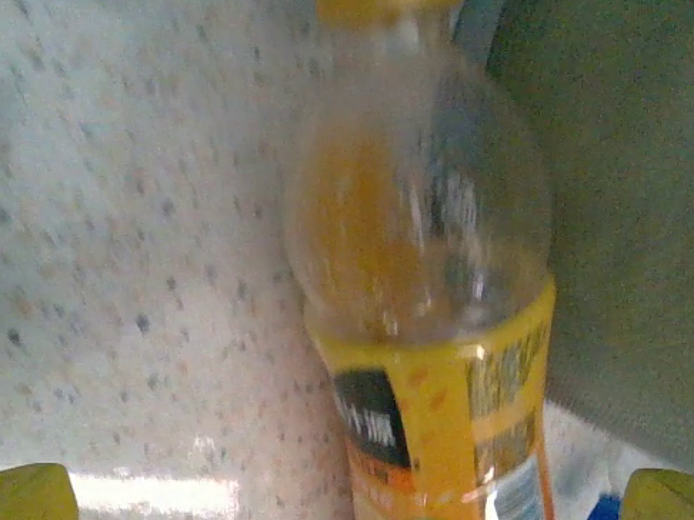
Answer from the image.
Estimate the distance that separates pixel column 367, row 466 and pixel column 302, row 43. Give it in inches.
The 3D distance between pixel column 367, row 466 and pixel column 302, row 43 comes to 4.4 in.
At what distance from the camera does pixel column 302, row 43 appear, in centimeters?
Along the camera's viewing axis, pixel column 302, row 43 is 14.6 cm out.
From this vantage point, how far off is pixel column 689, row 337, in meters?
The estimated depth of pixel column 689, row 337 from the camera is 0.128 m.
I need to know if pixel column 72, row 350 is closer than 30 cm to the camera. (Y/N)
Y.
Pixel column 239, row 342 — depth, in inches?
Pixel column 239, row 342 has a depth from the camera of 6.0 in.
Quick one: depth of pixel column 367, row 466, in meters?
The estimated depth of pixel column 367, row 466 from the camera is 0.141 m.
